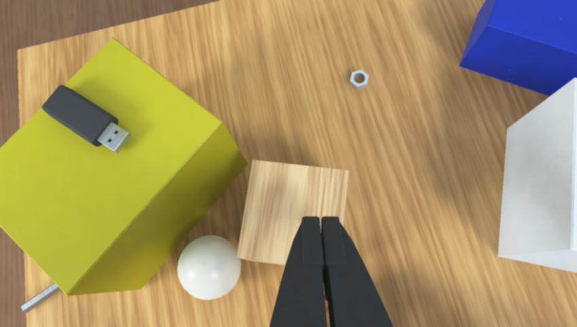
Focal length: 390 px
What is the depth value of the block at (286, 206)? ~8.6 in
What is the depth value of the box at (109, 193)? ~7.8 in
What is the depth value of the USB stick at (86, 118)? ~8.0 in
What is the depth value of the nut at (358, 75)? ~11.7 in
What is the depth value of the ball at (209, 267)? ~9.0 in
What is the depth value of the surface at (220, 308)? ~10.2 in
